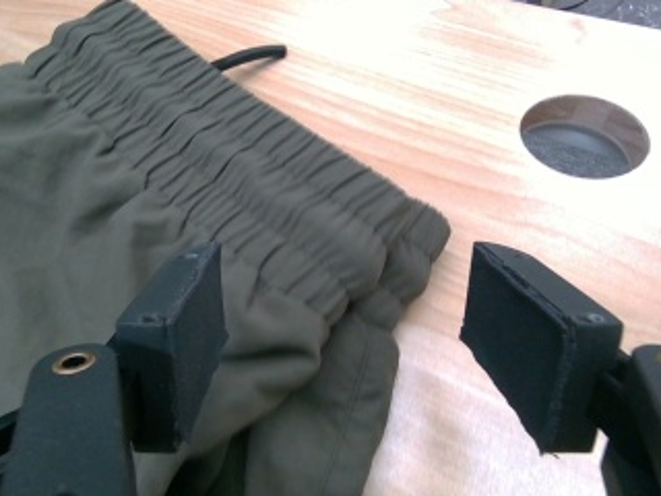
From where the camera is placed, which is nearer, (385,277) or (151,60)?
(385,277)

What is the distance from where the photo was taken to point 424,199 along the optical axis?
183 millimetres

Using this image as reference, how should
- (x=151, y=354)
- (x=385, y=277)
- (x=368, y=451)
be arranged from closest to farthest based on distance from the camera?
(x=151, y=354) < (x=368, y=451) < (x=385, y=277)

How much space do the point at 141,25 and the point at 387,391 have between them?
186 millimetres

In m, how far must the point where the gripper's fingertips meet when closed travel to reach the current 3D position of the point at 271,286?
0.029

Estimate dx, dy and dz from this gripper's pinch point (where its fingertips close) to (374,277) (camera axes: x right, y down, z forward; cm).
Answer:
(1.0, 0.3, 2.4)

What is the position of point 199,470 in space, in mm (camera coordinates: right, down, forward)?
(-34, 57, 114)

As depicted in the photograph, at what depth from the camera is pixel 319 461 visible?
116mm

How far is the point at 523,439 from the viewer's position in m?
0.134

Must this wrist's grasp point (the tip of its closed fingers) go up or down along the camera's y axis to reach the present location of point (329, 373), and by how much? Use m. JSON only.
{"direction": "down", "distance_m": 0.030}

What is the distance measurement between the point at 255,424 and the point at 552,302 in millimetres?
85

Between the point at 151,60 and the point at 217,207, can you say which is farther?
the point at 151,60

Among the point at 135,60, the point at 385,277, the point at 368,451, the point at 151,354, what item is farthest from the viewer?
the point at 135,60

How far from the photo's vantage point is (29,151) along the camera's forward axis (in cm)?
17.4

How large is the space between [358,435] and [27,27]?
13.10 inches

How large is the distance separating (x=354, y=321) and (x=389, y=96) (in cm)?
12.4

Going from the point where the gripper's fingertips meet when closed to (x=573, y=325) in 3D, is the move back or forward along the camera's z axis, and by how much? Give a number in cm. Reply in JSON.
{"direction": "back", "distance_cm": 4.5}

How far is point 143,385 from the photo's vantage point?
6.5cm

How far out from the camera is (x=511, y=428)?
5.35 inches

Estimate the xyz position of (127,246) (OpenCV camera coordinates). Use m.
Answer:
(-0.071, 0.000, 0.153)

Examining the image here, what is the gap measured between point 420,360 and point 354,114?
0.120m

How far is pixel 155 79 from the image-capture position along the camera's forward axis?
0.186m

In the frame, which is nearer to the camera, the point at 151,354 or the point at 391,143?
the point at 151,354

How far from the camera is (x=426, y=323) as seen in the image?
15.5 cm

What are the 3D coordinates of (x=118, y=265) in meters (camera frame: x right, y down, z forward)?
(-0.073, 0.006, 0.150)

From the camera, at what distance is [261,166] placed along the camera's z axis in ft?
0.535

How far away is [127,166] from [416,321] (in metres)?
0.124
